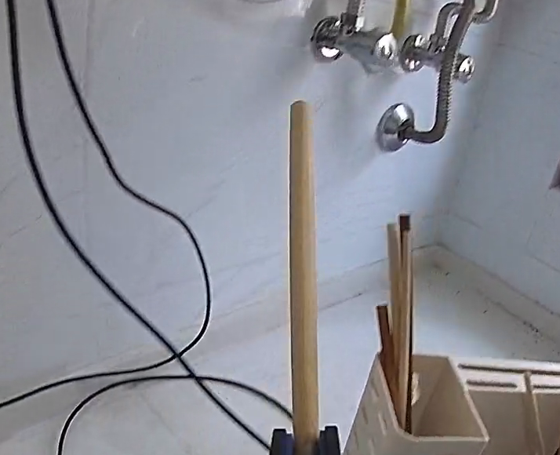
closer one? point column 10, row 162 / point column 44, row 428 point column 10, row 162
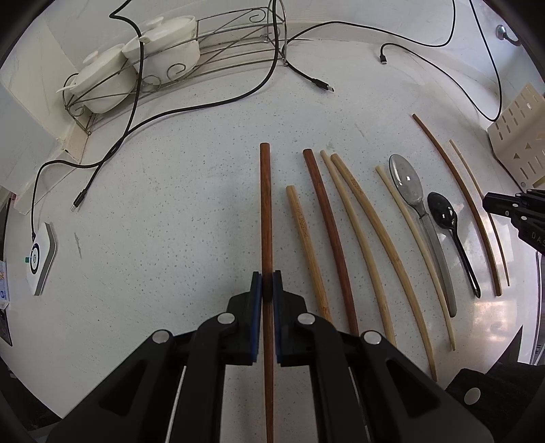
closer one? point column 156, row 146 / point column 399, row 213 point column 399, row 213
